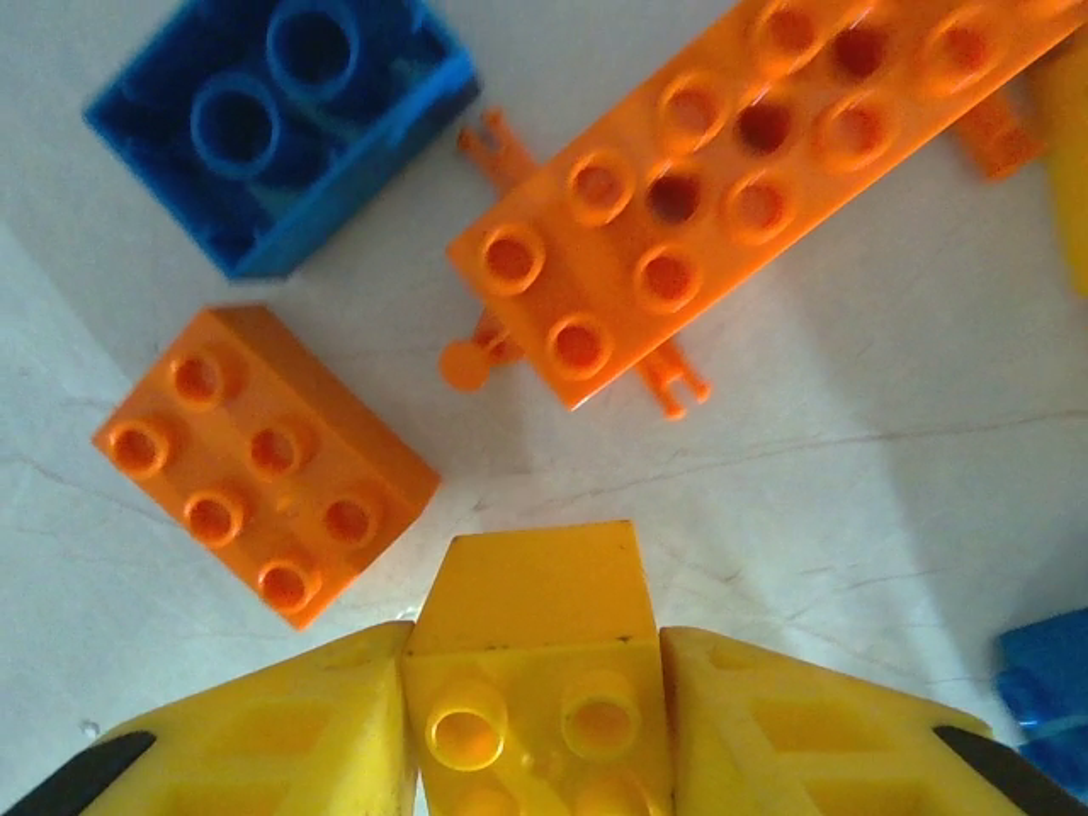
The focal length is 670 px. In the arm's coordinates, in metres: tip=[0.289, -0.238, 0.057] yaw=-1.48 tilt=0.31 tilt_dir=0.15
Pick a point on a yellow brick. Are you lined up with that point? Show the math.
Yellow brick: pixel (534, 689)
Spot straight below the gripper: (540, 662)
Error right in the picture ≈ 0.000 m
Error up in the picture ≈ 0.004 m
Picture right, in the arm's axes = (cos(yaw), sin(yaw)) = (cos(-1.48), sin(-1.48)) = (0.091, -0.996)
Picture up, in the arm's axes = (-sin(yaw), cos(yaw)) = (0.996, 0.091)
Move = error right × picture right + error up × picture up = 0.000 × (0.091, -0.996) + 0.004 × (0.996, 0.091) = (0.004, 0.000) m
Goal = tip + move = (0.289, -0.238) + (0.004, 0.000) = (0.293, -0.238) m
Length of the move = √(0.004² + 0.000²) = 0.004 m
Lined up (within 0.02 m)? 0.004 < 0.02, so yes
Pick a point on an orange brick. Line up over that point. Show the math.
Orange brick: pixel (240, 432)
Spot straight below the gripper: (540, 662)
Error right in the picture ≈ -0.048 m
Error up in the picture ≈ 0.029 m
Picture right, in the arm's axes = (cos(yaw), sin(yaw)) = (cos(-1.48), sin(-1.48)) = (0.091, -0.996)
Picture up, in the arm's axes = (-sin(yaw), cos(yaw)) = (0.996, 0.091)
Move = error right × picture right + error up × picture up = -0.048 × (0.091, -0.996) + 0.029 × (0.996, 0.091) = (0.025, 0.050) m
Goal = tip + move = (0.289, -0.238) + (0.025, 0.050) = (0.314, -0.188) m
Length of the move = √(0.025² + 0.050²) = 0.056 m
Lined up already (within 0.02 m)? 0.056 ≥ 0.02, so no
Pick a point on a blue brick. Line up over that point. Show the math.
Blue brick: pixel (262, 118)
Spot straight below the gripper: (540, 662)
Error right in the picture ≈ -0.042 m
Error up in the picture ≈ 0.078 m
Picture right, in the arm's axes = (cos(yaw), sin(yaw)) = (cos(-1.48), sin(-1.48)) = (0.091, -0.996)
Picture up, in the arm's axes = (-sin(yaw), cos(yaw)) = (0.996, 0.091)
Move = error right × picture right + error up × picture up = -0.042 × (0.091, -0.996) + 0.078 × (0.996, 0.091) = (0.074, 0.049) m
Goal = tip + move = (0.289, -0.238) + (0.074, 0.049) = (0.363, -0.189) m
Length of the move = √(0.074² + 0.049²) = 0.089 m
Lined up already (within 0.02 m)? 0.089 ≥ 0.02, so no
